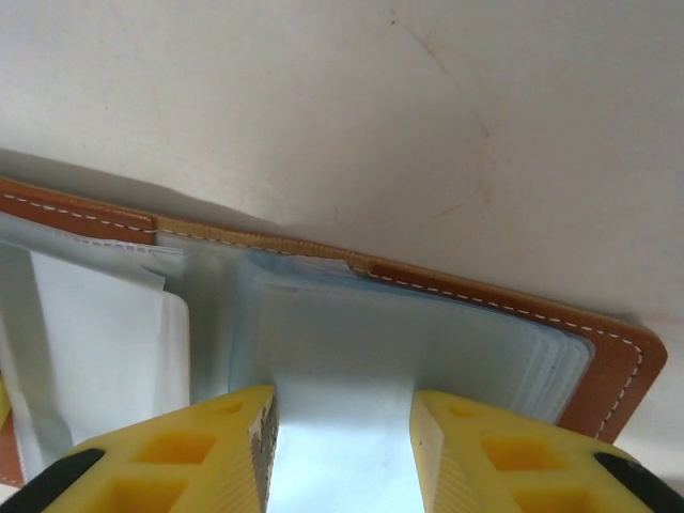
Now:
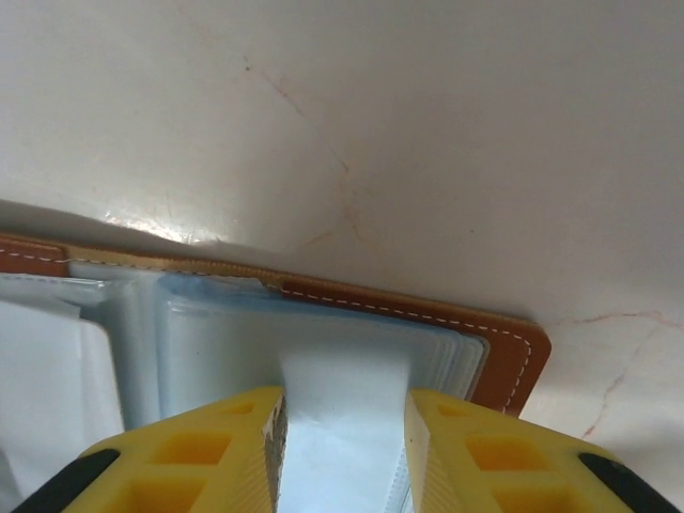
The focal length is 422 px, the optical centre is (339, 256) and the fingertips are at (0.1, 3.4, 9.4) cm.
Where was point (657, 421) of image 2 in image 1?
out of view
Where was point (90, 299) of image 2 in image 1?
[174, 269]
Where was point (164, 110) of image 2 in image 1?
[295, 70]
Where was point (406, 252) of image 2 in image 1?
[542, 231]
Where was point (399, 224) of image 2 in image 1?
[539, 198]
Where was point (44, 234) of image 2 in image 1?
[140, 206]
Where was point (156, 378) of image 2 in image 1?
[228, 359]
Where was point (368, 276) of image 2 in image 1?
[494, 257]
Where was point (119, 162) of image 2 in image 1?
[236, 130]
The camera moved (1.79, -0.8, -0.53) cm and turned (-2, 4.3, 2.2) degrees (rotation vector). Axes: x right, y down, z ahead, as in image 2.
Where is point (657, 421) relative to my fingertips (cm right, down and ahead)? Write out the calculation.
In image 1: out of view, so can't triangulate
Depth by eye ~ 10.1 cm
Right of the camera = (x - centre x) * depth / focal length = (657 - 339) * 10.1 / 422 = 7.6 cm
Down from the camera = (y - centre y) * depth / focal length = (421 - 256) * 10.1 / 422 = 3.9 cm
From the fingertips = (right, down, depth) - fingertips = (7.6, 3.9, 10.1) - (0.1, 3.4, 9.4) = (7.5, 0.5, 0.7) cm
Is that point where the fingertips would close? no
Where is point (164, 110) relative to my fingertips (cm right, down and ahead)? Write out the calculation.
In image 1: (295, 70)
Lens distortion: small
Without the rotation = (295, 70) rotated by (2, -4.3, -2.2) degrees = (254, 52)
Disparity in x = 254 - 164 = 90 px
Pixels from centre = 254 - 339 = -85 px
Depth = (focal length * move right - pixels from centre * move ahead) / disparity = (422 * 1.79 - (-85) * (-0.53)) / 90 = (755.38 - 45.05) / 90 = 710.33 / 90 = 7.9 cm
Right of the camera = (x - centre x) * depth / focal length = (164 - 339) * 7.9 / 422 = -3.3 cm
Down from the camera = (y - centre y) * depth / focal length = (110 - 256) * 7.9 / 422 = -2.7 cm
From the fingertips = (right, down, depth) - fingertips = (-3.3, -2.7, 7.9) - (0.1, 3.4, 9.4) = (-3.4, -6.1, -1.5) cm
Is that point where the fingertips would close? no
